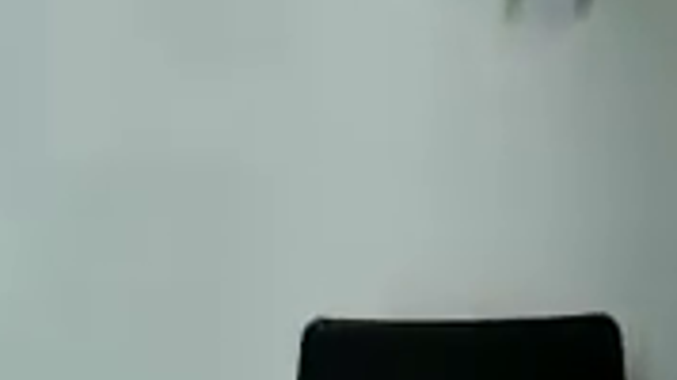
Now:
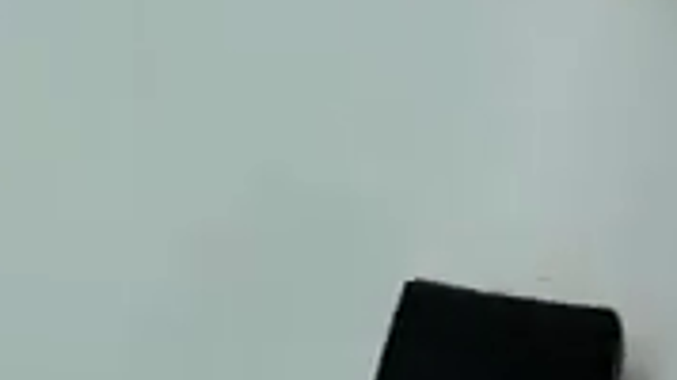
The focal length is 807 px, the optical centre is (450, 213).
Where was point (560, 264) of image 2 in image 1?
[512, 262]
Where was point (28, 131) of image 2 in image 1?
out of view
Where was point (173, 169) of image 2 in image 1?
out of view
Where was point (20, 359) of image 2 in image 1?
out of view
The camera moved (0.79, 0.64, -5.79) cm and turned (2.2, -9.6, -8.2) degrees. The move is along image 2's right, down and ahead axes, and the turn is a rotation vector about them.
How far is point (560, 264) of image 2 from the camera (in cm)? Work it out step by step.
In image 1: (512, 262)
Lens distortion: small
With the camera's turn undone = (512, 262) rotated by (-2.2, 9.6, 8.2) degrees = (641, 313)
Shift in x = 641 - 560 = 81 px
Pixels from centre = 641 - 450 = 191 px
Depth = (focal length * move right - pixels from centre * move ahead) / shift = (807 * 0.79 - 191 * (-5.79)) / 81 = (637.53 - (-1105.89)) / 81 = 1743.42 / 81 = 21.5 cm
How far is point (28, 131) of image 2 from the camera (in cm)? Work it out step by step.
In image 1: out of view, so can't triangulate
Estimated depth ≈ 28.4 cm
